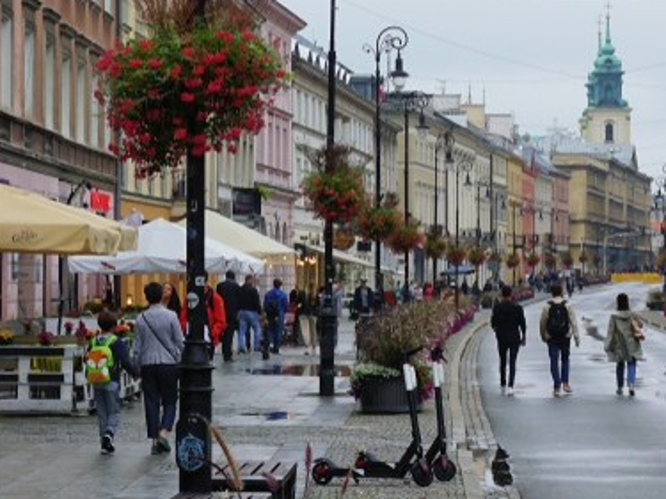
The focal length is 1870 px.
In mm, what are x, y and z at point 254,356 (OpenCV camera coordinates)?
(-1722, 2373, 42681)

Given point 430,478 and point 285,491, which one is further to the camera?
point 430,478

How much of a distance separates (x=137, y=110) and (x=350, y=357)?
954 inches

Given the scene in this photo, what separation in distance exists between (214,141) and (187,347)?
434 cm

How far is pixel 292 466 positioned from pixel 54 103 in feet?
100

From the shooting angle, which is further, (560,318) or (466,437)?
(560,318)

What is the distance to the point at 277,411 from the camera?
2478 cm

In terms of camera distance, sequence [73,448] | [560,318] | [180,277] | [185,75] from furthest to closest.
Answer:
[180,277] > [560,318] > [73,448] > [185,75]

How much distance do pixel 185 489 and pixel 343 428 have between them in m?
9.88

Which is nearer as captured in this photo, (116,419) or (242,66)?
(242,66)

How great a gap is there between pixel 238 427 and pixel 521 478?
5.14m

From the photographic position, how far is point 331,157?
132 feet

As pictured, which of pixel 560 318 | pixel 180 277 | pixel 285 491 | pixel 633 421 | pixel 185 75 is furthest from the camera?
pixel 180 277

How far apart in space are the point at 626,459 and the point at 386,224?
35607 millimetres

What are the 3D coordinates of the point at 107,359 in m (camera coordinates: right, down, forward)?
(-2.20, 1.07, 18.97)

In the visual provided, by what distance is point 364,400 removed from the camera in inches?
958

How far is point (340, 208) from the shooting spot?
4062cm

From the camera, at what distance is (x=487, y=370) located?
38437 millimetres

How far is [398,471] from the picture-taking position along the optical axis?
625 inches

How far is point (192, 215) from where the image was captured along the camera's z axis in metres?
13.9

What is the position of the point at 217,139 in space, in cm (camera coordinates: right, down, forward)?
(-101, -97, 1673)

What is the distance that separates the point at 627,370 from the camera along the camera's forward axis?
34627 millimetres

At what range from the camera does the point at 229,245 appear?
32.5 m
